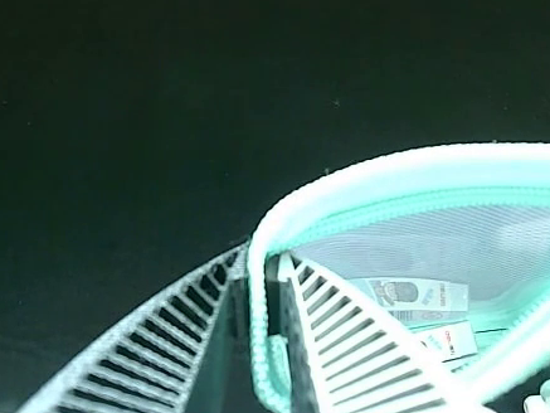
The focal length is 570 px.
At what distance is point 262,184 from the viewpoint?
0.28 metres

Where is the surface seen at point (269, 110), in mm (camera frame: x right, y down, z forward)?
(-3, -49, 286)

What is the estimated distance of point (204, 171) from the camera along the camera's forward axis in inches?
11.19

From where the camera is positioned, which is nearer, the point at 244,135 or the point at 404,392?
the point at 404,392

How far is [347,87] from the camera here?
28.6 cm

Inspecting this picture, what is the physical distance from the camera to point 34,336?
0.28m

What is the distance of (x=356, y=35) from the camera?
289mm

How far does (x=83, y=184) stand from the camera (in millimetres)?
286

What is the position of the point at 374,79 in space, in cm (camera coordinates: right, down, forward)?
(5.0, -6.4, 28.6)

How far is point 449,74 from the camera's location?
28.4cm

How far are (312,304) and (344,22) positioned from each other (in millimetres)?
215

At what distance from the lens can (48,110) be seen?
29.1 cm

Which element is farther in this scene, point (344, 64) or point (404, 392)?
point (344, 64)

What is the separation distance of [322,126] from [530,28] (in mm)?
119

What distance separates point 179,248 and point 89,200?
5.0cm

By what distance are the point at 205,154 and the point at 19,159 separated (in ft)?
0.30

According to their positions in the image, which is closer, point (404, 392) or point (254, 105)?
point (404, 392)

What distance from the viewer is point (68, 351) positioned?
277 millimetres

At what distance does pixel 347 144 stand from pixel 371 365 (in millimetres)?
199

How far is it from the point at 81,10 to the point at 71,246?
12.1 cm

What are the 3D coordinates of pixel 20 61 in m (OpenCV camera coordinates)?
(-0.129, -0.074, 0.294)
